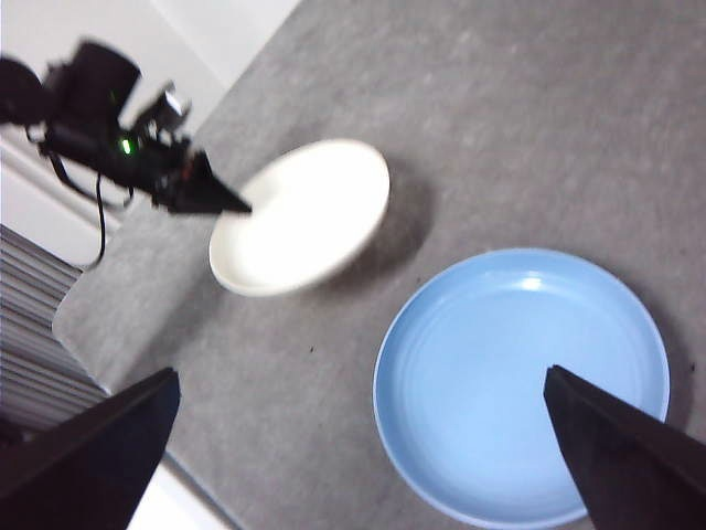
how much to nudge the hand left or right for the blue plate at (519, 381) Answer: right 0.111 m
What's the remaining forward stroke to the blue plate at (519, 381)? Answer: about 0.197 m
Is the white plate at (303, 215) still farther away than 0.16 m along the line the tool tip is pointing? Answer: yep
